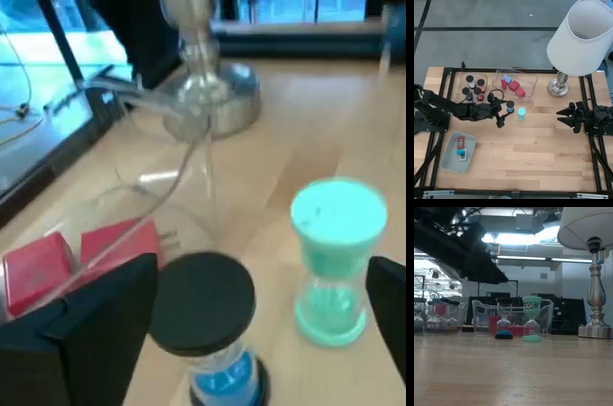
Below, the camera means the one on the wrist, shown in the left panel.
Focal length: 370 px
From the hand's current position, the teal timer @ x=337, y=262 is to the right.
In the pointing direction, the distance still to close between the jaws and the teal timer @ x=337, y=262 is 2 in.
